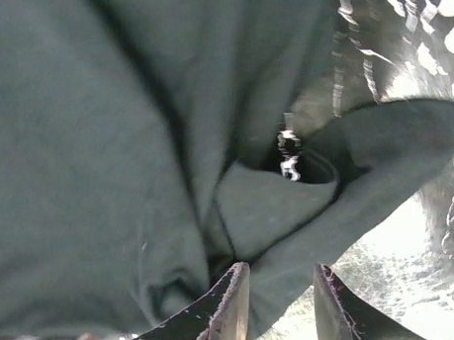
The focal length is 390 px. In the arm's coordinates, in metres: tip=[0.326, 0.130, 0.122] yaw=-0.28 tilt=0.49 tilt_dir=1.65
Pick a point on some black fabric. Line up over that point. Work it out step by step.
Black fabric: at (126, 105)
Spot straight below the gripper: (306, 203)
Gap right in the image ~ -0.116 m
Gap up in the image ~ 0.050 m
Image right, in the arm's axes = (cos(yaw), sin(yaw)) = (cos(-0.28), sin(-0.28)) = (0.961, -0.276)
Image up, in the arm's axes = (-sin(yaw), cos(yaw)) = (0.276, 0.961)
Move = gap right * image right + gap up * image up = -0.116 * (0.961, -0.276) + 0.050 * (0.276, 0.961) = (-0.098, 0.080) m
Goal = tip + move = (0.326, 0.130) + (-0.098, 0.080) = (0.228, 0.210) m
Distance to move = sqrt((-0.098)**2 + 0.080**2) = 0.127 m
Lined up before moving (within 0.02 m)? 0.127 >= 0.02, so no
